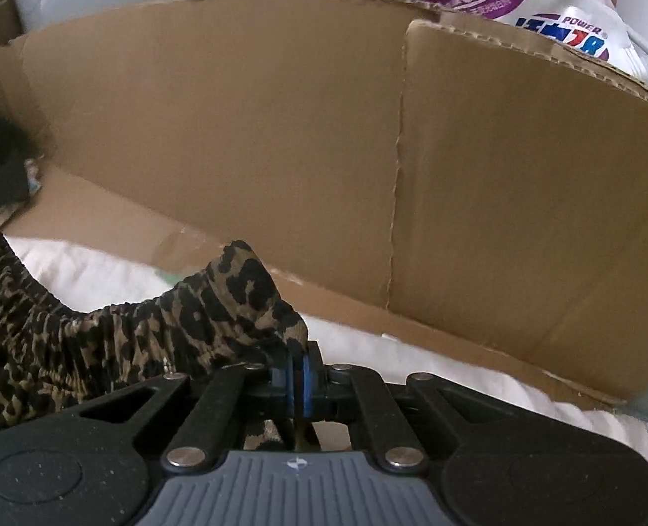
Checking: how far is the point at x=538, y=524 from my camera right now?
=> 3.9 cm
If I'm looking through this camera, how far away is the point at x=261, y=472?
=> 5.4 cm
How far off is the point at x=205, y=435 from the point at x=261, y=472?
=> 1.4 cm
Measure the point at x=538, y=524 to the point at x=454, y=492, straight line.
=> 1.6 cm
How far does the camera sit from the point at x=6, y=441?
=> 4.6 cm
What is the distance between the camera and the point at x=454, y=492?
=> 5.0 cm
